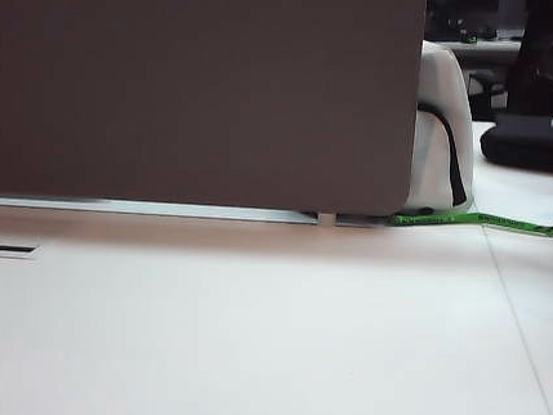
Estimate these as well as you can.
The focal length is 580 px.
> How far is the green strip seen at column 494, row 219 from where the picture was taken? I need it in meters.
Close to 0.741 m.
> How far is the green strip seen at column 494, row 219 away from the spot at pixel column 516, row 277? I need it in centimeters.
Straight line: 15.5 cm.
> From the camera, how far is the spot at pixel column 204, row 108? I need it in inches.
That's 27.8 in.
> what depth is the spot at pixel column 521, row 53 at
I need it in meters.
The spot at pixel column 521, row 53 sits about 3.093 m away.
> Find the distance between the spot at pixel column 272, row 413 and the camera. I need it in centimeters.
The spot at pixel column 272, row 413 sits about 40.9 cm away.
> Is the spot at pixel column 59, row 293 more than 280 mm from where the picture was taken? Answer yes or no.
Yes.
